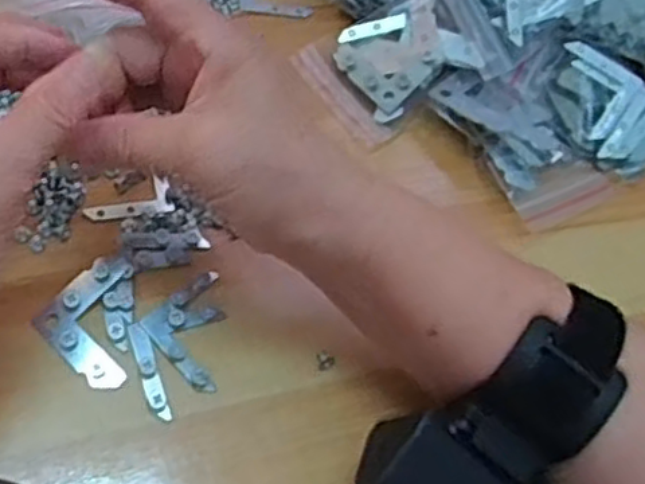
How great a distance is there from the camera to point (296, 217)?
0.289 m

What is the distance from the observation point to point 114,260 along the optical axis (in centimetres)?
36.0

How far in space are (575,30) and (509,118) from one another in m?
0.070

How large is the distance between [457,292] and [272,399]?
0.098 m

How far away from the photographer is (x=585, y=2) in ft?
1.497

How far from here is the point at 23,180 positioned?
25.2cm

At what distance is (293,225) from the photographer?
0.958ft

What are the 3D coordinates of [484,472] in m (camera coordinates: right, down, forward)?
(0.053, 0.076, 0.307)

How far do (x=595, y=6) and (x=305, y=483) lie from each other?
29.2cm

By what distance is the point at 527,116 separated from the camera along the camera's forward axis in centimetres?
43.9

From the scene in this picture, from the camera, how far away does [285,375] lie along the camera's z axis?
14.19 inches

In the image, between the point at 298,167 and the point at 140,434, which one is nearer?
the point at 298,167

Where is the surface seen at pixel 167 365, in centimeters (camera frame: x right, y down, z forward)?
(-6.5, 5.0, 34.8)

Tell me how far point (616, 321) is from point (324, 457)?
0.400ft

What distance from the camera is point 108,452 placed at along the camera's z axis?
0.328 metres

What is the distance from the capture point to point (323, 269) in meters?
0.306

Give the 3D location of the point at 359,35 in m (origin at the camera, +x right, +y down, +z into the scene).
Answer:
(0.020, -0.112, 0.447)

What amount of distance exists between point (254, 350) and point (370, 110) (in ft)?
0.482

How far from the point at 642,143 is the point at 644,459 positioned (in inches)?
7.88
